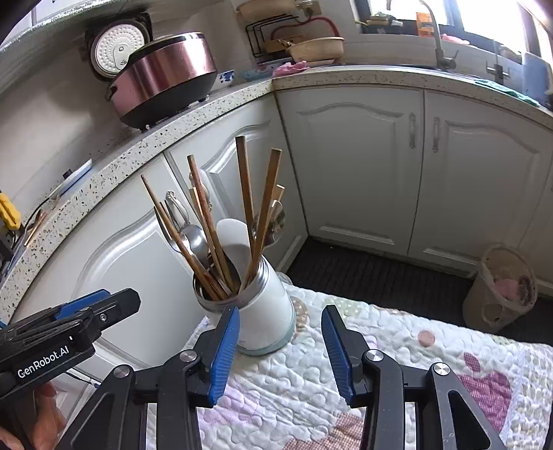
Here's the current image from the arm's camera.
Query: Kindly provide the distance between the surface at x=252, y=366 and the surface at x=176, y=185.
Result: 37.1 centimetres
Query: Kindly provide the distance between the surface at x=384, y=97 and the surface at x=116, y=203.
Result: 67.5 centimetres
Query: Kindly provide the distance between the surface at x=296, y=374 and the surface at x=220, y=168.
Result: 47.3 centimetres
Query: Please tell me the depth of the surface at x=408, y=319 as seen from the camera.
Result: 25.3 centimetres
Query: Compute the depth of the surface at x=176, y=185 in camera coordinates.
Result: 44.7 centimetres
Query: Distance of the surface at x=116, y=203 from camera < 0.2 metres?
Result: no
